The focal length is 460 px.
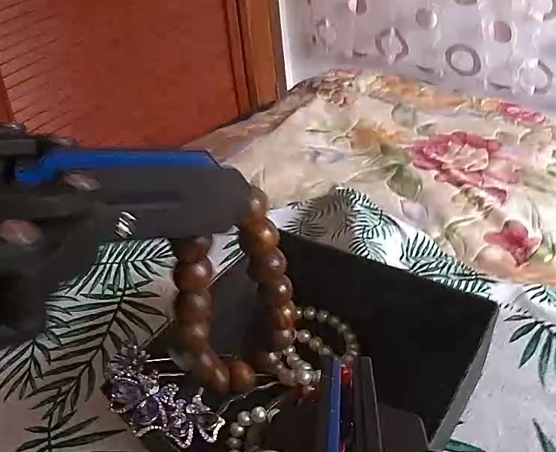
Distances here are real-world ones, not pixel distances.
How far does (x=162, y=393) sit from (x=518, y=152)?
1.028m

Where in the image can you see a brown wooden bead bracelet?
(266,277)

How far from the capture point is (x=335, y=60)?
2134 millimetres

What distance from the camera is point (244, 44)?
49.98 inches

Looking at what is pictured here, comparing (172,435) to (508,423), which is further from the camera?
(508,423)

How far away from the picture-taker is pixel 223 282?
230 mm

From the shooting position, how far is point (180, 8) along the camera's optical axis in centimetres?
104.5

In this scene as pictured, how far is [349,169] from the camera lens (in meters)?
0.958

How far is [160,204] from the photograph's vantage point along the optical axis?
105 millimetres

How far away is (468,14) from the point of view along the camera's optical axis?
1.654 meters

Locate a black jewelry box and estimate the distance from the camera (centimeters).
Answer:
[424,322], 20.2 centimeters

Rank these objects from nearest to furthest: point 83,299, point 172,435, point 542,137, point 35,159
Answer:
point 35,159 < point 172,435 < point 83,299 < point 542,137

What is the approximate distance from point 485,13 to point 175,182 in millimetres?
1922

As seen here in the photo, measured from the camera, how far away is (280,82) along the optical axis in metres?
2.288

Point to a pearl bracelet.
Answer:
(307,352)

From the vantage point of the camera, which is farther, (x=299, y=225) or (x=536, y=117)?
(x=536, y=117)

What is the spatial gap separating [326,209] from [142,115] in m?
0.522

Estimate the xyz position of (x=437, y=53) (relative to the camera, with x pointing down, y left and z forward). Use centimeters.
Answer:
(-75.8, -66.5, 182.8)

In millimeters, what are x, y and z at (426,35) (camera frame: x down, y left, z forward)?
(-838, -615, 1814)

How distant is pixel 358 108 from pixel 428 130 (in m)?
0.195
